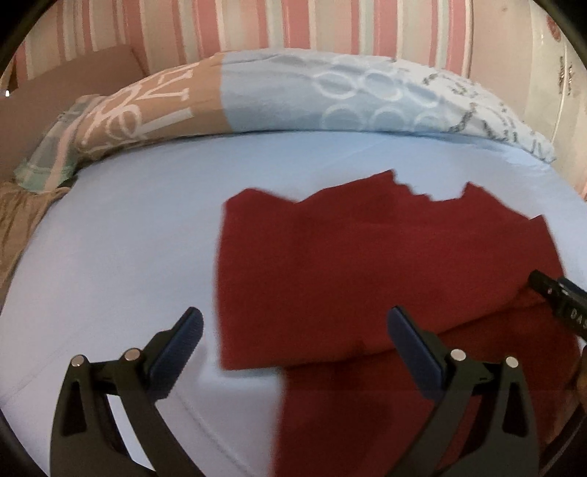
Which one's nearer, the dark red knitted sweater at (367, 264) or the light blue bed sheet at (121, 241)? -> dark red knitted sweater
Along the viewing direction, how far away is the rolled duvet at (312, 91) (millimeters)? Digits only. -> 377
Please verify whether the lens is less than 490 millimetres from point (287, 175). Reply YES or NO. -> YES
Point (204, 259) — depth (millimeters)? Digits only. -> 221
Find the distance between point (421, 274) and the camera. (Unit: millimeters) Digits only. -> 176
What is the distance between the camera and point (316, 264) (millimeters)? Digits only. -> 187
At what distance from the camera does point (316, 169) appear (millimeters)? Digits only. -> 325
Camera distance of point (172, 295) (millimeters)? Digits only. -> 193
